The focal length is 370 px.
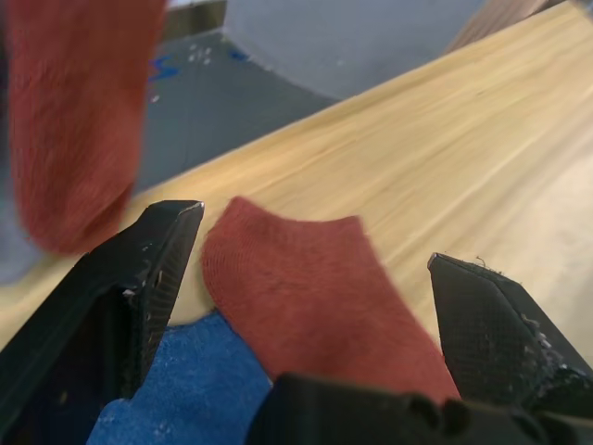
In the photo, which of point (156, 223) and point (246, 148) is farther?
point (246, 148)

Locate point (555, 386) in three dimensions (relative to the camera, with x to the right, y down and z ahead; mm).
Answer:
(45, 28, 62)

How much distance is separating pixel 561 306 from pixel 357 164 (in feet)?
0.475

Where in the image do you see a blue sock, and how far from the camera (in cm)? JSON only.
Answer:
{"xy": [177, 399], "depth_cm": 14.5}

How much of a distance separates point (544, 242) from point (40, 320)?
26.5cm

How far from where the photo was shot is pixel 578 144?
28.8cm

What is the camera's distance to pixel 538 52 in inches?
13.13

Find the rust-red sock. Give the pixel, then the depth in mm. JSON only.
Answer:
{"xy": [316, 279], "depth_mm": 179}

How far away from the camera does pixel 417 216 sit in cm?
21.2

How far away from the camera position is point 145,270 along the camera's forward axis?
0.065m

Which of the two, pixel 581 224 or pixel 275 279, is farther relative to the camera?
pixel 581 224

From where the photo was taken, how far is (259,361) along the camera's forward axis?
15.6 cm

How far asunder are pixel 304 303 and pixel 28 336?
127 mm

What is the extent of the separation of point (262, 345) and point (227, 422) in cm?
3.3

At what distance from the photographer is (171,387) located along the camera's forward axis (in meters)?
0.147

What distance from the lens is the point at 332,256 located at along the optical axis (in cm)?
18.6

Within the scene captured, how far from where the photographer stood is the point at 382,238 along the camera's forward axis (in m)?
0.198

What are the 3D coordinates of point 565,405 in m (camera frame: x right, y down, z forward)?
(0.047, 0.032, 0.062)
